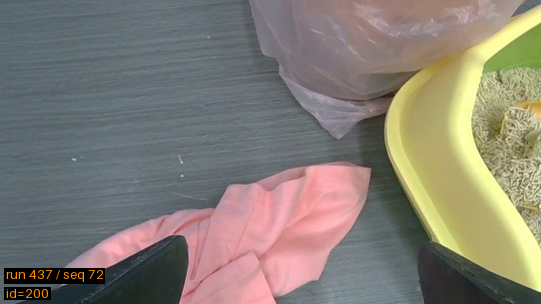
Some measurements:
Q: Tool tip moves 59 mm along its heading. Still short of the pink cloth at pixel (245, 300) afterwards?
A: Yes.
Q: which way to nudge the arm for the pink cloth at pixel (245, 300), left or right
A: left
